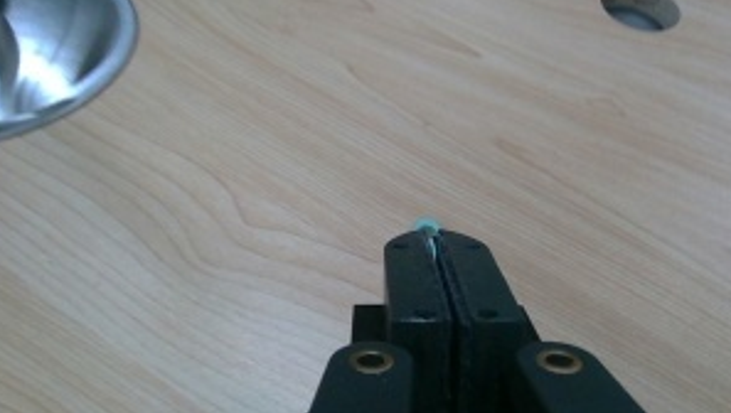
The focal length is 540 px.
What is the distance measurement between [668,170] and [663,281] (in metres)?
0.065

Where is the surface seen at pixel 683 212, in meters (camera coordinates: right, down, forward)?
(0.150, 0.003, 0.246)

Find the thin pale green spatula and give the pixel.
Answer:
(427, 229)

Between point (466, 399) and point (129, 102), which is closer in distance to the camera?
point (466, 399)

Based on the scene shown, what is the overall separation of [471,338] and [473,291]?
0.010 m

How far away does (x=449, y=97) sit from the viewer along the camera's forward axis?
285mm

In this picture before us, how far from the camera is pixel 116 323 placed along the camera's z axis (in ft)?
0.686

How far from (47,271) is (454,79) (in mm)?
215

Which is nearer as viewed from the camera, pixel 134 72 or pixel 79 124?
pixel 79 124

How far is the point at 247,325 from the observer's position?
0.210m

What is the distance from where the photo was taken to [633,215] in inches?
9.62

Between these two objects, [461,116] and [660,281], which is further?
[461,116]

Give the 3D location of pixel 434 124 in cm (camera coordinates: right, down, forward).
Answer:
(3.5, -4.2, 27.4)

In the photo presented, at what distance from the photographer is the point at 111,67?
286 millimetres

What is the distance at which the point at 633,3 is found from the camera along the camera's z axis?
339mm

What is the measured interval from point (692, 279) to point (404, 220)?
0.422ft

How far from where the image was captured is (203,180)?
0.822ft

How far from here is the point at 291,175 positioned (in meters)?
0.253
